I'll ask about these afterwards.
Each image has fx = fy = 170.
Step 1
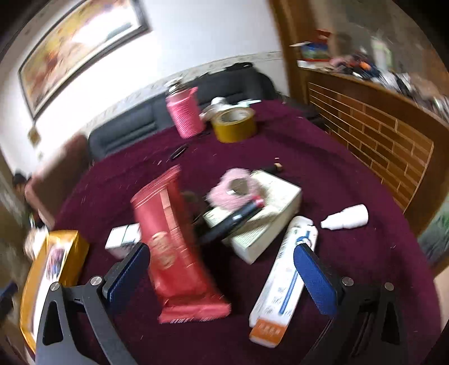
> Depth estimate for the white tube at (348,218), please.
16.8 centimeters
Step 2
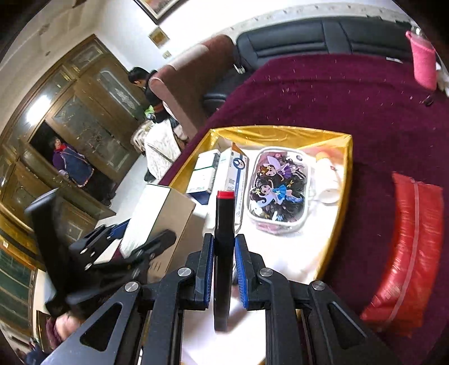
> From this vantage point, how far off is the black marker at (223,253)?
11.5 centimeters
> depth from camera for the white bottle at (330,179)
15.1 centimeters
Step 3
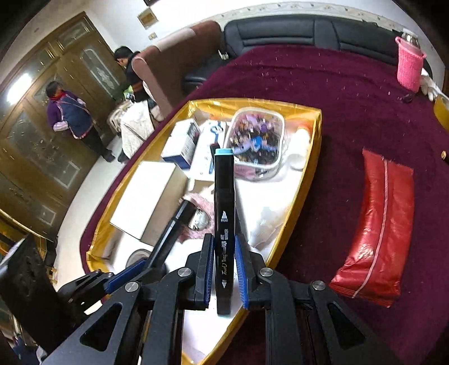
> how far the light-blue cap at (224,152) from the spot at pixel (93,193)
238.8 centimeters
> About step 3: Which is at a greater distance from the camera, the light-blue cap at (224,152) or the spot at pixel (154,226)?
the spot at pixel (154,226)
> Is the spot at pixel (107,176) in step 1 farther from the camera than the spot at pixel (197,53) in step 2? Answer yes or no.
no
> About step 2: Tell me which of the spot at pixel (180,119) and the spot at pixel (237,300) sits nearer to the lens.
the spot at pixel (237,300)
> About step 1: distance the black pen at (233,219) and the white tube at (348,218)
14.4 centimeters
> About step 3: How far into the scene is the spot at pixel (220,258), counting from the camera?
11.4 centimeters
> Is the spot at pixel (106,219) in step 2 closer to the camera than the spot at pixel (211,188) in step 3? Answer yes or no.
no
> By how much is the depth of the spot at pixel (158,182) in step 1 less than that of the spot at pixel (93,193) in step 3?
160.7 centimeters
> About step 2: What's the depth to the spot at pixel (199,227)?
23.1 centimeters
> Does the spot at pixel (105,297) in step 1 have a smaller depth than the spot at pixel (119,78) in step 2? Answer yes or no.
yes
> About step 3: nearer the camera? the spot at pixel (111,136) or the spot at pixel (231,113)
the spot at pixel (231,113)
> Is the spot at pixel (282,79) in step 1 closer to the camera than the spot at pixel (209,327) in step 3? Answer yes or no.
no
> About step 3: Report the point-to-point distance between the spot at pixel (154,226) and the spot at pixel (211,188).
8.1 centimeters
